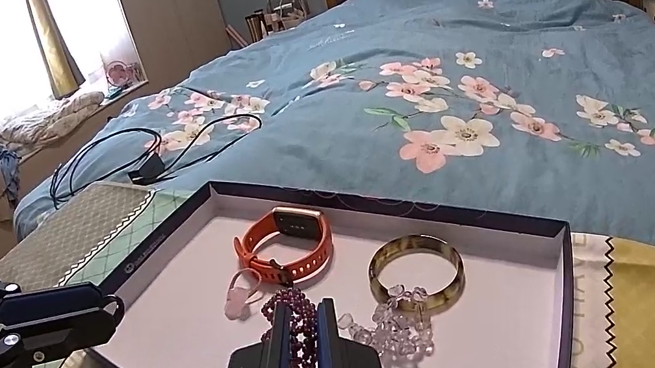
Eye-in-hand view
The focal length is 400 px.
the orange watch grasp width (centimetres): 6.3
farther target (the orange watch, the tray): orange watch
